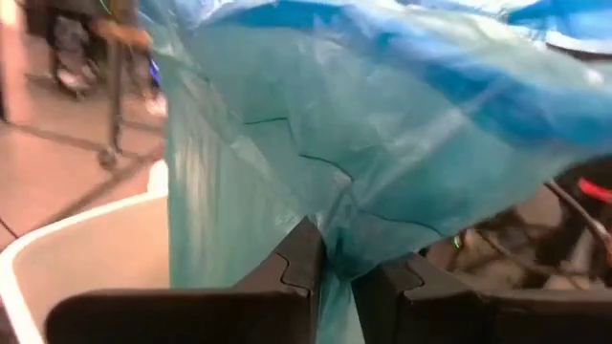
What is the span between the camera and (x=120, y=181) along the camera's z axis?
218.5cm

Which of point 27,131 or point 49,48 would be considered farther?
point 49,48

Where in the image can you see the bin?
(86, 258)

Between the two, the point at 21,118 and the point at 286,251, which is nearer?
the point at 286,251

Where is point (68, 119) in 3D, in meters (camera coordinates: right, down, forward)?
(-2.239, -0.516, 2.860)

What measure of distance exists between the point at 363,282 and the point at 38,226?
2129 millimetres

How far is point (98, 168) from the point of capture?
225.5 centimetres

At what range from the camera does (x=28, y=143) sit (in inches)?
91.75

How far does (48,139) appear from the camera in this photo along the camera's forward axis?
245.6 centimetres

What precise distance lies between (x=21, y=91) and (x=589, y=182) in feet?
14.327

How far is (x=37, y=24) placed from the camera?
320.6 centimetres

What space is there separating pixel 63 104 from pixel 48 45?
2.522ft

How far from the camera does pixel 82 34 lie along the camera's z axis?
333.3 cm

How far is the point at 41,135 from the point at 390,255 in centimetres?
328.0

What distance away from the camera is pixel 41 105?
300.2 centimetres

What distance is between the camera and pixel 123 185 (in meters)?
2.146

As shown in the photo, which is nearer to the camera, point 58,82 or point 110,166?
point 110,166

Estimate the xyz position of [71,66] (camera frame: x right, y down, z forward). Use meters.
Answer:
(-2.655, -1.218, 3.431)
